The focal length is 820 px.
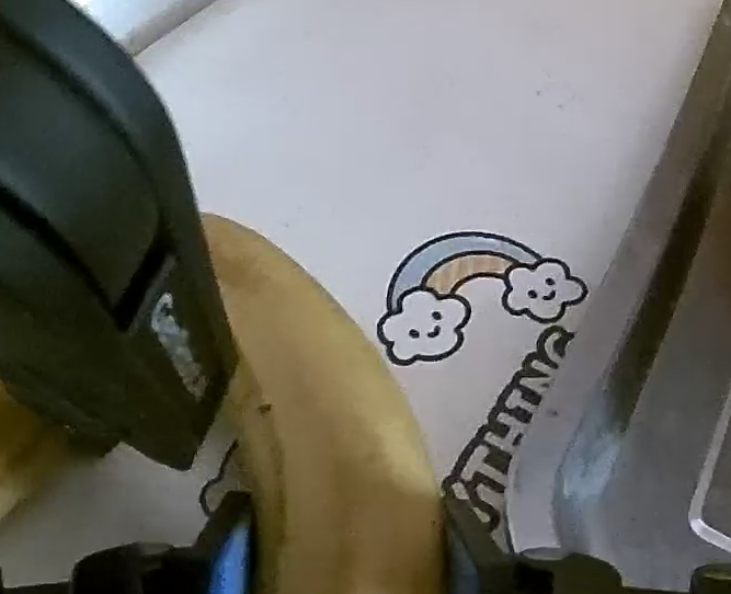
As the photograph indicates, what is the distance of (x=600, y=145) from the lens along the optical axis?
0.836 ft

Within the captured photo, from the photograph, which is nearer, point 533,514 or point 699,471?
point 533,514

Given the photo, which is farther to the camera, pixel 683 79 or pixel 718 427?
pixel 683 79

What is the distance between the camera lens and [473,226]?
0.752 ft

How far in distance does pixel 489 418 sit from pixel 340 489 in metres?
0.07

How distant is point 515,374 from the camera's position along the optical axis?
0.656ft

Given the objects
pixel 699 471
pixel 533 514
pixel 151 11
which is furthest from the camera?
pixel 151 11

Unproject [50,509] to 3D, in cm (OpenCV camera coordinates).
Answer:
(-7.1, 4.7, 17.1)

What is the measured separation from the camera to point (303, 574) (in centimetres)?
12.3

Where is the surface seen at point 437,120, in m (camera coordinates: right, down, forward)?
(0.023, -0.056, 0.256)

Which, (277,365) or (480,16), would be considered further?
(480,16)

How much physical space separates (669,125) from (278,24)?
14.2cm

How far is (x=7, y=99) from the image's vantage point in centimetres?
6.2

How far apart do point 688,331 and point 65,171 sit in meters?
0.18

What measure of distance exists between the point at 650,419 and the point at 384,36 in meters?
0.16

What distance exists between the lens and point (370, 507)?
130 millimetres

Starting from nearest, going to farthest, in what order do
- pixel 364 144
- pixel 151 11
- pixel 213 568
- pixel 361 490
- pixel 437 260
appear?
1. pixel 213 568
2. pixel 361 490
3. pixel 437 260
4. pixel 364 144
5. pixel 151 11

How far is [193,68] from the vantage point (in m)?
0.27

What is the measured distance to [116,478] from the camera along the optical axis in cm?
17.6

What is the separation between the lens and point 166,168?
78mm

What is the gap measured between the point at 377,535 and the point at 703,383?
4.46 inches

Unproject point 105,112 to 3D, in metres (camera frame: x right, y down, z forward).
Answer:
(-0.023, -0.017, 0.069)

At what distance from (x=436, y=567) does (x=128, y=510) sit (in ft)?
0.26
